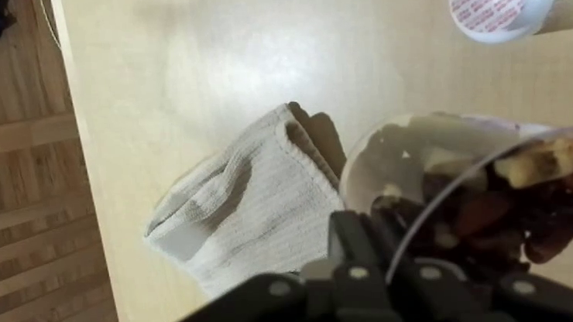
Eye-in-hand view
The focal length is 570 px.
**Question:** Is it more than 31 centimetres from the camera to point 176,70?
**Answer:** yes

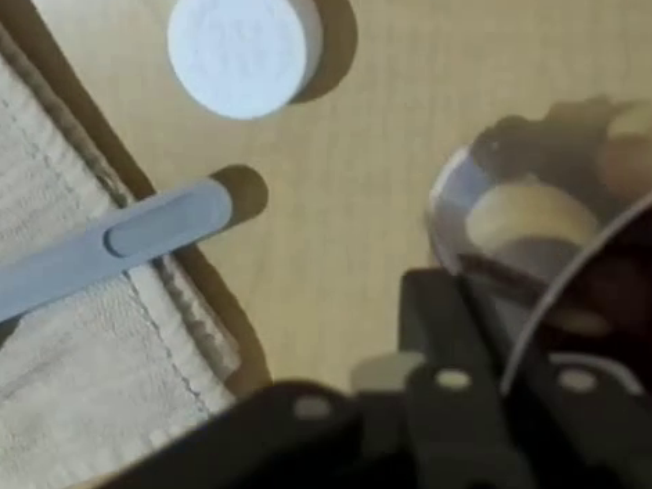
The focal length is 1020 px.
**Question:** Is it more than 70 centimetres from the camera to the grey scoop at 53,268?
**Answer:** no

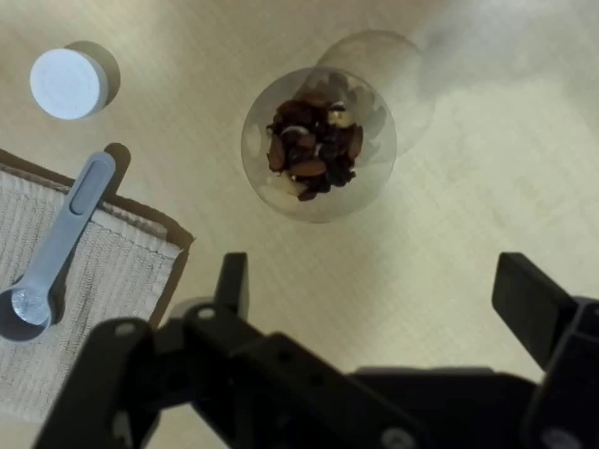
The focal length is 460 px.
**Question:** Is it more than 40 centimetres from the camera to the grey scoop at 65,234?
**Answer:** no

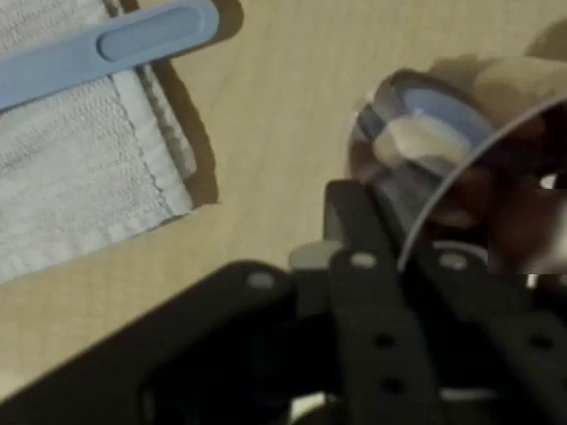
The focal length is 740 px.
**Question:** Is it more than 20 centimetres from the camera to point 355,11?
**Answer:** yes

